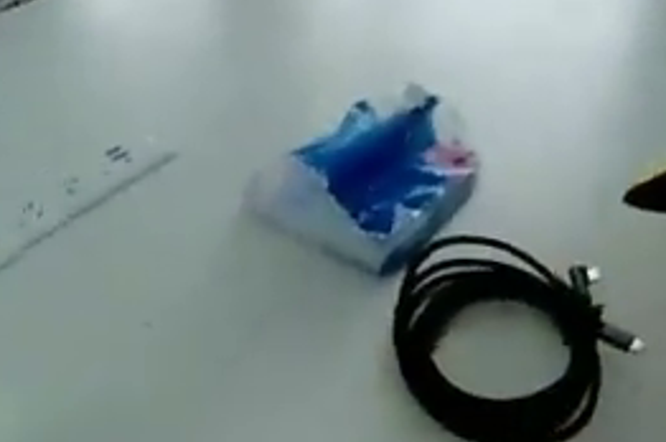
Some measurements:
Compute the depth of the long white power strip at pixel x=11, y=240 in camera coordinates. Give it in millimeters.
roughly 295 mm
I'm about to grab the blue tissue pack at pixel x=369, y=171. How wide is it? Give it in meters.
roughly 0.085 m
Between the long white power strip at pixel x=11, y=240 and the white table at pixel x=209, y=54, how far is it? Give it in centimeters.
roughly 27.5 cm
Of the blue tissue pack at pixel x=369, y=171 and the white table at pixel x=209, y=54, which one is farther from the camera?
the white table
